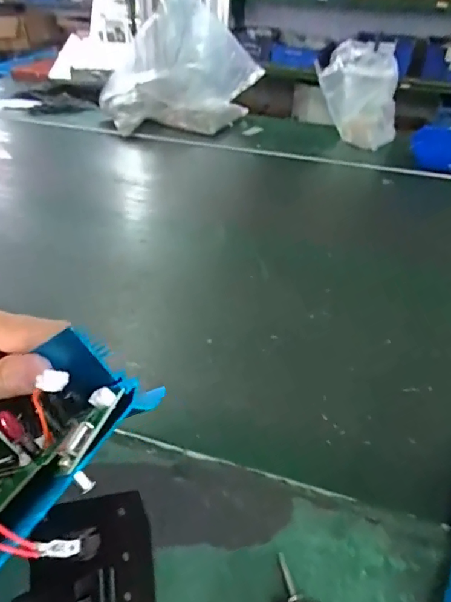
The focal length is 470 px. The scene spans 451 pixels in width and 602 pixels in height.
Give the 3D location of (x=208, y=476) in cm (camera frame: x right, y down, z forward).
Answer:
(-1.4, 15.0, 40.7)

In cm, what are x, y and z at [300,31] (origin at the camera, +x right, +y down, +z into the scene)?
(39.1, -140.0, 246.8)

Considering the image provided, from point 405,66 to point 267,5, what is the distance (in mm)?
790

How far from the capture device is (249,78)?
3.888ft

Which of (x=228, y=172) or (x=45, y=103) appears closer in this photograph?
(x=228, y=172)

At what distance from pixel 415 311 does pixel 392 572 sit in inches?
27.15

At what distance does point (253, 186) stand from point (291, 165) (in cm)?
9.4

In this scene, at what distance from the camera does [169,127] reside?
3.849 feet

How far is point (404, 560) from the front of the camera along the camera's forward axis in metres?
0.352

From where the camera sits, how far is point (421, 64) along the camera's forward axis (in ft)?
7.421

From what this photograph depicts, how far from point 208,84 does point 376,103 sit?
1.330 feet

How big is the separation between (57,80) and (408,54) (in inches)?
68.96

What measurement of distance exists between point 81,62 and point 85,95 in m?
0.159

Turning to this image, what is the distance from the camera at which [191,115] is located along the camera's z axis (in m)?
1.169

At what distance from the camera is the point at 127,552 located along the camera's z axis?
195 millimetres

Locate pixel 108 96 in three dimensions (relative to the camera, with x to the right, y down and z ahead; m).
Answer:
(-0.291, -0.507, 1.179)

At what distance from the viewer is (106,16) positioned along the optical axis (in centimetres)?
151.2

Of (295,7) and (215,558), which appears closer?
(215,558)

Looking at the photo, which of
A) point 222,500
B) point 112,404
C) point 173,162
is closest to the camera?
point 112,404

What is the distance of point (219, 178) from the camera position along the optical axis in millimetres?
1058

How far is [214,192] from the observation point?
3.468 feet

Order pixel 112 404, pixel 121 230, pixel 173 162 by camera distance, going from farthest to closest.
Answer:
pixel 173 162, pixel 121 230, pixel 112 404

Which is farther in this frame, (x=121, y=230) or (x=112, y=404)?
(x=121, y=230)
